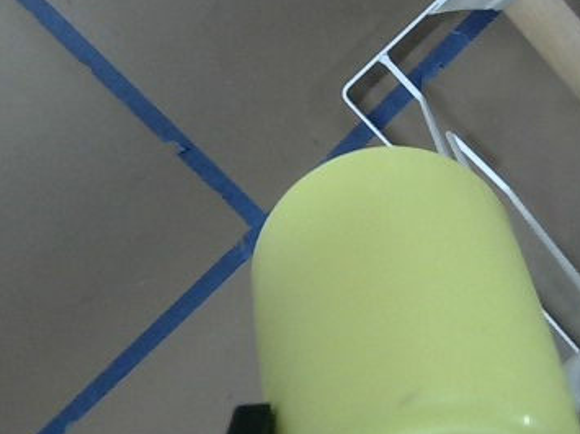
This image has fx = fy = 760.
How far apart are the point at (x=487, y=239) and the point at (x=352, y=129) in real space, point to point? Give it in centimeters.
Answer: Approx. 21.2 centimetres
In this image, which is closer: the point at (x=508, y=283) or the point at (x=268, y=146)?
Answer: The point at (x=508, y=283)
does the point at (x=487, y=239) sit further than 30 centimetres away from the lens
Answer: No
Estimate depth: the point at (x=358, y=84). Give it in centimeters.
Answer: Approx. 36.3 centimetres
In three-dimensional space, how far apart are the point at (x=508, y=283) and the point at (x=358, y=84)? Give it in centimeters.
Answer: Approx. 22.3 centimetres
So how far away from us is the point at (x=18, y=389) in this picture? Give it in centimeters.
Answer: Approx. 41.7 centimetres
Work out how far the point at (x=428, y=141) is from the camera's viewpoint. Give it in centimeters.
Answer: Approx. 36.8 centimetres
